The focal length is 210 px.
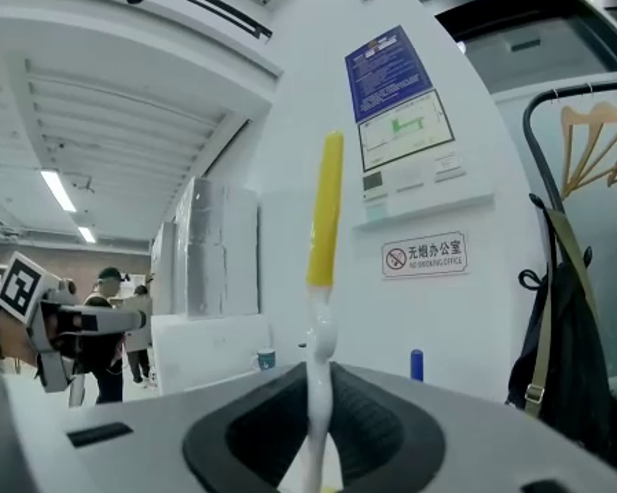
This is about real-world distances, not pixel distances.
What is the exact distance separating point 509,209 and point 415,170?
0.879ft

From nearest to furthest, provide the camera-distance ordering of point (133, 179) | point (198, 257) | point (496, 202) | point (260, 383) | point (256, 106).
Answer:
point (260, 383) < point (496, 202) < point (198, 257) < point (256, 106) < point (133, 179)

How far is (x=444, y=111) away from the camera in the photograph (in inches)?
19.00

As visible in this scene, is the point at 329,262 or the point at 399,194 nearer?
the point at 329,262

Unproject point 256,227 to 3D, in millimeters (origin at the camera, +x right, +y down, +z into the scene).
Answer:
(-286, -107, 1124)

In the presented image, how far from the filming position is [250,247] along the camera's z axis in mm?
1070

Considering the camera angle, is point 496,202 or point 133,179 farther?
point 133,179

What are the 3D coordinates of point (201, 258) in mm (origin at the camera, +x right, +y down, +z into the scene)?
(-488, 51, 888)

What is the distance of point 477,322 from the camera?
0.40 meters

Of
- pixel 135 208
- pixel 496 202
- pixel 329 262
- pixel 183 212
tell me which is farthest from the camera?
pixel 135 208

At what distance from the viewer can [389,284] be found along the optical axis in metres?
0.60

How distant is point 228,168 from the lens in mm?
1663

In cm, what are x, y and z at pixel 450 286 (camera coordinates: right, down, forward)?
(37.3, 10.1, 47.2)

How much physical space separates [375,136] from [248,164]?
1019 mm

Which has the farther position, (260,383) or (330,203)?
(330,203)

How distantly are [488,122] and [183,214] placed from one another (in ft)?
4.16

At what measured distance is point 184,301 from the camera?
82.2cm

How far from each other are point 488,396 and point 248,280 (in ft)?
3.41

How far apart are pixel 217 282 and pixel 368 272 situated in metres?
0.68

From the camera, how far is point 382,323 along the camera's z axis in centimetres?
59.0

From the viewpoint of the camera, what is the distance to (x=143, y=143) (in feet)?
5.83

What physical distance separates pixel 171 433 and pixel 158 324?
34.52 inches

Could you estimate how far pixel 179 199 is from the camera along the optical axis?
2.73 meters
